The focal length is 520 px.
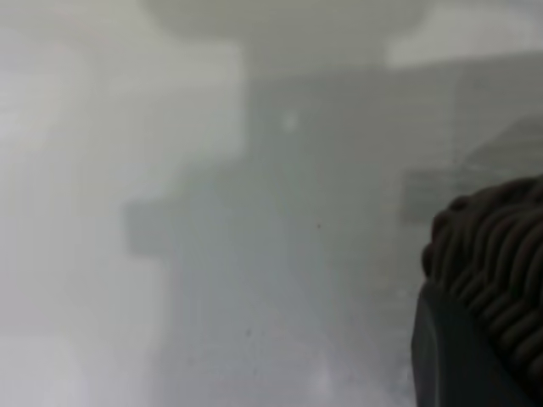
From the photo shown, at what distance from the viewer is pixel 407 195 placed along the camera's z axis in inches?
7.95

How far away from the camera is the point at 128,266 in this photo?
20.6 cm

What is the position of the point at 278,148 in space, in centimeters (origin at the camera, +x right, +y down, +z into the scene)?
(0.0, -2.3, 19.5)

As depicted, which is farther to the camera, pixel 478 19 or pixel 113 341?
pixel 113 341

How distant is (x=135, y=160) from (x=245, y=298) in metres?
0.070

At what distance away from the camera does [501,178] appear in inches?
7.88

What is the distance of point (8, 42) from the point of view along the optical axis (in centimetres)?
18.3

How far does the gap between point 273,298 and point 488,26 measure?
5.11 inches

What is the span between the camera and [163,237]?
8.00 inches

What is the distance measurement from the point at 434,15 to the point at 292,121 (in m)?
0.062

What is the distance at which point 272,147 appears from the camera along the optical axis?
19.5cm

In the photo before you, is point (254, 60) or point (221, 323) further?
point (221, 323)

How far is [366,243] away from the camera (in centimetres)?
20.7

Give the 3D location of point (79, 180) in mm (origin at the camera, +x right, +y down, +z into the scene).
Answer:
(-74, -11, 196)

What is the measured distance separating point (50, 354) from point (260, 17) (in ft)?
0.515

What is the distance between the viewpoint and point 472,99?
0.193m

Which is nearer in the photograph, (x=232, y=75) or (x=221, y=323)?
(x=232, y=75)

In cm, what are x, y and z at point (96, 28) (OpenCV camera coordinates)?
(-6.3, -6.3, 18.3)

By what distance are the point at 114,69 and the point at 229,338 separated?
11.4cm

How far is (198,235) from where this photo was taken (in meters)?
0.203

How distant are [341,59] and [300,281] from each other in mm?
87
